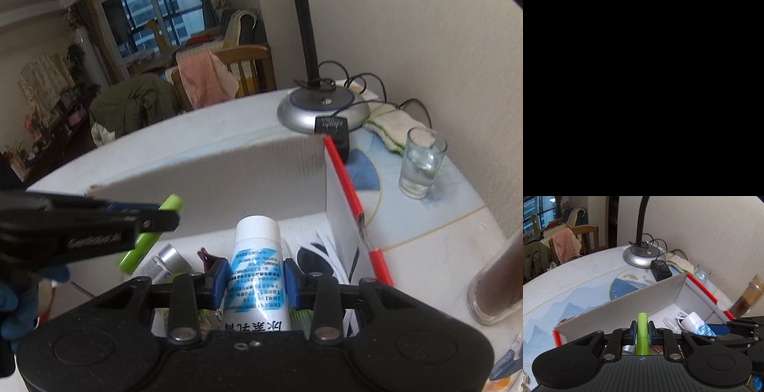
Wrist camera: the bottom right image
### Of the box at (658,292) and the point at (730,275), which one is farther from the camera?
The point at (730,275) is the more distant one.

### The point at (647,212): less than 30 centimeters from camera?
No.

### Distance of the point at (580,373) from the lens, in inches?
1.6 inches.

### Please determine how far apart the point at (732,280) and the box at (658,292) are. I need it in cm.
About 41.6 centimeters, straight-line.

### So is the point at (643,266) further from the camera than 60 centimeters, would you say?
No.

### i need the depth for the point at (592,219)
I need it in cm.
The camera is 141.8 centimeters from the point at (592,219).

